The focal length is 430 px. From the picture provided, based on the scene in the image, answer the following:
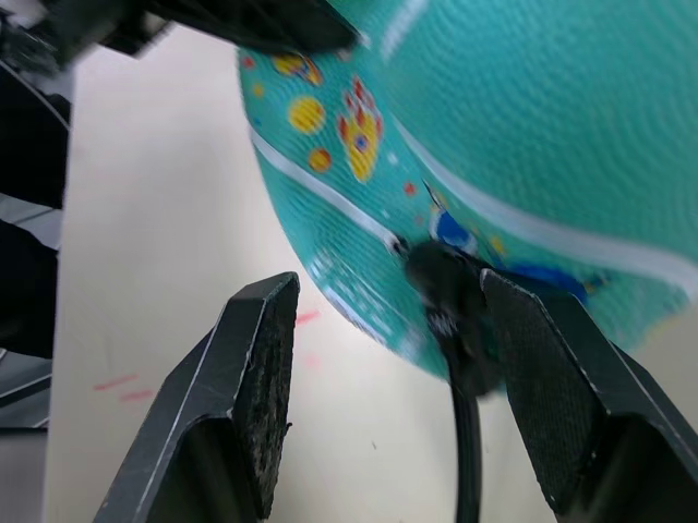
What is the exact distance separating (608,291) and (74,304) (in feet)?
0.867

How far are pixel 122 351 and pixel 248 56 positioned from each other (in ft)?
0.527

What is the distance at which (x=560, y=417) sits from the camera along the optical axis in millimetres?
67

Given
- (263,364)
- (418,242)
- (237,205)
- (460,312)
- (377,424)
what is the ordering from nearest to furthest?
1. (263,364)
2. (460,312)
3. (418,242)
4. (377,424)
5. (237,205)

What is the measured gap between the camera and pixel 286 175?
0.167 metres

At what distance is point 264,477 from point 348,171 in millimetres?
113

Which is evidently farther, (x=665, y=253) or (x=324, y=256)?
(x=324, y=256)

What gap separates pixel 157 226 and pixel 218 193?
4.2 centimetres

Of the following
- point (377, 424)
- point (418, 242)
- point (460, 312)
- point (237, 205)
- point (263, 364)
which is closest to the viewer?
point (263, 364)

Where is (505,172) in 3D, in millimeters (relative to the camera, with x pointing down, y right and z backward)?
(-16, 29, -80)

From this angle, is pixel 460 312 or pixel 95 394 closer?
pixel 460 312

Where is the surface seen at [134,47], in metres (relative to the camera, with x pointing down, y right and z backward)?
(-0.076, -0.079, -0.155)

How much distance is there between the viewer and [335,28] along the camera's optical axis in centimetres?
14.6

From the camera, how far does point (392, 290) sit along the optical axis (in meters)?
0.149

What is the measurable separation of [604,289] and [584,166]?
0.027m

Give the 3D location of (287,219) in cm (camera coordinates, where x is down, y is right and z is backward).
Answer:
(-1.4, -2.4, -17.0)

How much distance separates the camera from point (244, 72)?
0.167 meters

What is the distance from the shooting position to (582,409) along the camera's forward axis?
0.201 ft

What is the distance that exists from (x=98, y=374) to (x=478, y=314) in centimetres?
20.1

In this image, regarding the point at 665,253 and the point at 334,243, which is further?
the point at 334,243

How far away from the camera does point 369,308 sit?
0.156 meters

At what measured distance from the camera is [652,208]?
0.073 m

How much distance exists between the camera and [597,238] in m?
0.077
